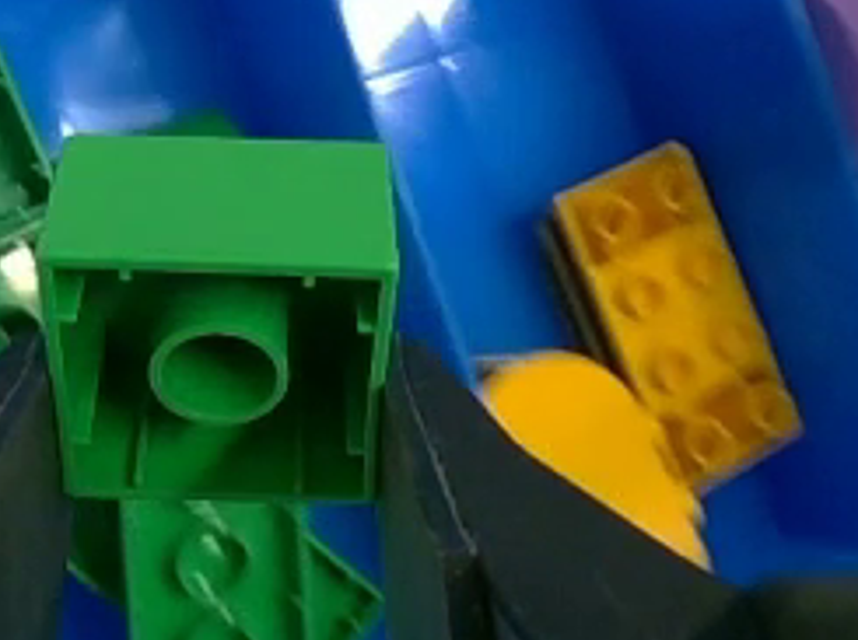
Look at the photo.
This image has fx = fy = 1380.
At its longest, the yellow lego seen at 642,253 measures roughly 0.063 m.
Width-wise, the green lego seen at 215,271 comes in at 0.032 m.
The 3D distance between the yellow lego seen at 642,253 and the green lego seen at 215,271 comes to 0.169 m.
